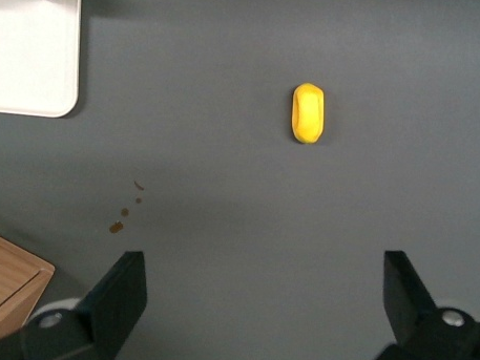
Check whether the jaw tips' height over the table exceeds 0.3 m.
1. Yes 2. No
1.
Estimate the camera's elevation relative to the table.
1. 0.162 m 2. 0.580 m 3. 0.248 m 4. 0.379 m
2.
